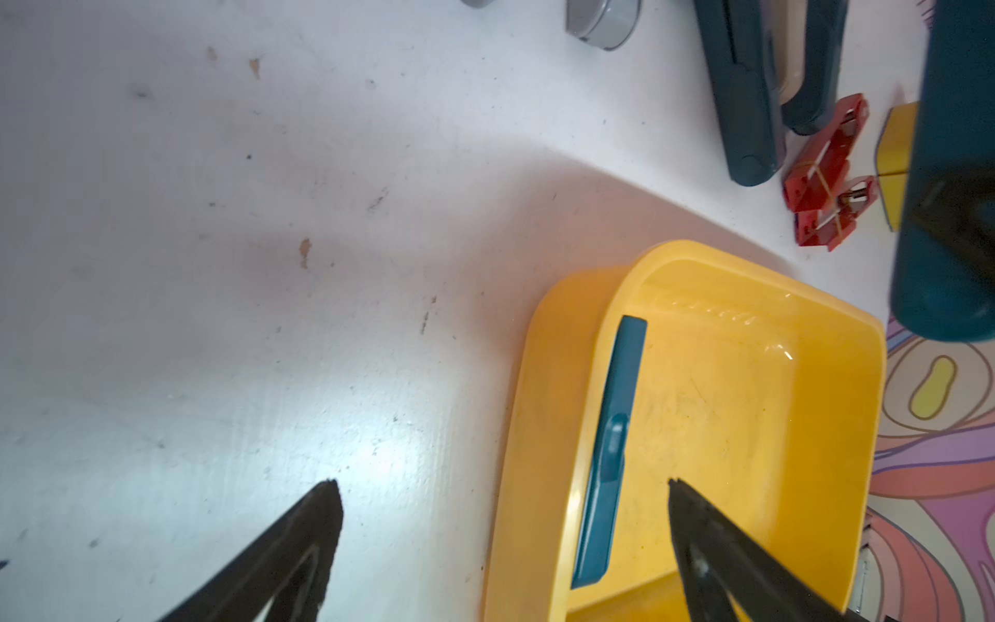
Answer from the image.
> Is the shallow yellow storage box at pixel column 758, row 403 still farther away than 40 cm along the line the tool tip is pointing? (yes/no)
No.
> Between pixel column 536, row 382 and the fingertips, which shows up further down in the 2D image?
In the 2D image, the fingertips appear further down.
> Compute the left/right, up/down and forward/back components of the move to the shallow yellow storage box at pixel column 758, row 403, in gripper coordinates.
In the end effector's own frame, reaching the shallow yellow storage box at pixel column 758, row 403 takes a move of 242 mm to the right, 134 mm down and 188 mm forward.
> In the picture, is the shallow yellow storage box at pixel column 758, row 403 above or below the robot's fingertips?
The shallow yellow storage box at pixel column 758, row 403 appears above the robot's fingertips in the picture.
